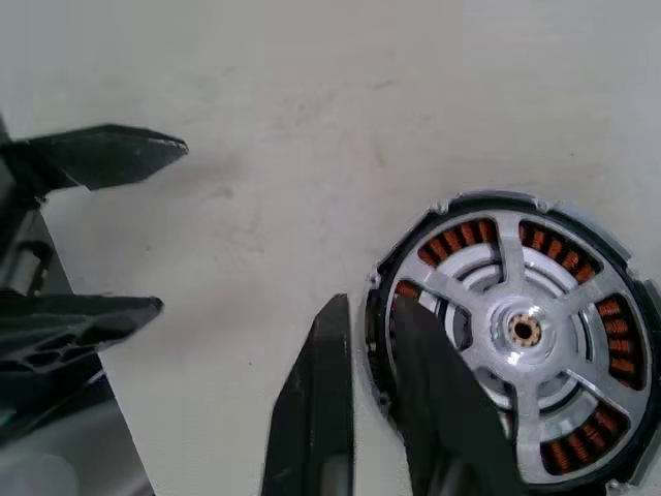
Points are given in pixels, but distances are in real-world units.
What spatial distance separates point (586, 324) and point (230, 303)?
132 mm

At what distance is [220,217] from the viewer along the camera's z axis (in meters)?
0.196

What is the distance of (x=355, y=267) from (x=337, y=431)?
4.47 inches

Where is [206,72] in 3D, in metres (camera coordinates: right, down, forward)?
(-0.071, -0.101, 0.237)

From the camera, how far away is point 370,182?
187 millimetres

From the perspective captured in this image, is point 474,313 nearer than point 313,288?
Yes

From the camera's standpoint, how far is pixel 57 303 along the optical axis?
0.112m

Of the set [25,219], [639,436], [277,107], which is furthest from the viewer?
[277,107]

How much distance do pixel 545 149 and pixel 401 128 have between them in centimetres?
6.4

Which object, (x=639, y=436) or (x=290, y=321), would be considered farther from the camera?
(x=290, y=321)

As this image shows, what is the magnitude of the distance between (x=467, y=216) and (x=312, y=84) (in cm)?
12.5

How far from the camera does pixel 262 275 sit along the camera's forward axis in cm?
18.0

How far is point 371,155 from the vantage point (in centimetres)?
19.3

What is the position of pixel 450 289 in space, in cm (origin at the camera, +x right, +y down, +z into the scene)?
(3.9, 1.4, 12.7)

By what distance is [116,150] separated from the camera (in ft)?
0.532

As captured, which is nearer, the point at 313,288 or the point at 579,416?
the point at 579,416

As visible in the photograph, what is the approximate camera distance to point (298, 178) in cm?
19.6

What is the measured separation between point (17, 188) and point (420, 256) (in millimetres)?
153

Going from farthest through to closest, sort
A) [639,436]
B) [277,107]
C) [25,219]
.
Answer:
[277,107] → [25,219] → [639,436]

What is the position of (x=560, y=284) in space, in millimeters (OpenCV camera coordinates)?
(74, 13, 129)

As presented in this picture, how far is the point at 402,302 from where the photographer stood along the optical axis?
0.094 m

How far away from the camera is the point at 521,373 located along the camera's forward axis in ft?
0.394

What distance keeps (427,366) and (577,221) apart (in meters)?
0.092
